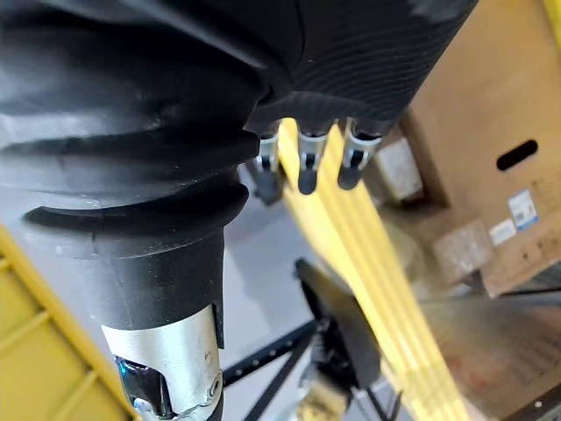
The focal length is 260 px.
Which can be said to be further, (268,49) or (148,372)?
(148,372)

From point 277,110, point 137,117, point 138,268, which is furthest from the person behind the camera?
point 277,110

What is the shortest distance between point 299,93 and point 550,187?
602 millimetres

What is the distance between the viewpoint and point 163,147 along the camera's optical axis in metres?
0.049

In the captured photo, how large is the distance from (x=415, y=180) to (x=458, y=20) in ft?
1.537

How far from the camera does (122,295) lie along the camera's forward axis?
0.235 ft

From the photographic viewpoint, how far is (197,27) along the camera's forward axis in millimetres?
41

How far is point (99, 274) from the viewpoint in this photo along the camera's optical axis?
68 mm

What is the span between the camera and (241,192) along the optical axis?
7.7 cm

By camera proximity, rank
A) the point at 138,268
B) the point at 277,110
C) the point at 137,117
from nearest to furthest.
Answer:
the point at 137,117, the point at 138,268, the point at 277,110

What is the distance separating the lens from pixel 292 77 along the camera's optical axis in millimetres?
64

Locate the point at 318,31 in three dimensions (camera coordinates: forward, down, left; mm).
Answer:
(54, -38, -9)

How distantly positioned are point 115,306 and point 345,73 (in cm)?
8.8

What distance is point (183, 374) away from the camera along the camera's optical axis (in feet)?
0.285

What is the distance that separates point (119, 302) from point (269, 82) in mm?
69

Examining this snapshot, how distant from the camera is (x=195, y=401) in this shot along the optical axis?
0.298ft

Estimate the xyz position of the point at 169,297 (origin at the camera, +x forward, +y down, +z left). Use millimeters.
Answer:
(75, 22, 29)

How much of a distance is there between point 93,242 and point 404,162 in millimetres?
504

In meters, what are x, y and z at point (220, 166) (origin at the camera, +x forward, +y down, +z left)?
(0.059, -0.012, 0.012)

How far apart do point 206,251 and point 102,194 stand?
1.23 inches

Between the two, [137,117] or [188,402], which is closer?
[137,117]

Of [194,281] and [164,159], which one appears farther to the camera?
[194,281]

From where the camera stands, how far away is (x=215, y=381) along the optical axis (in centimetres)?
9.6
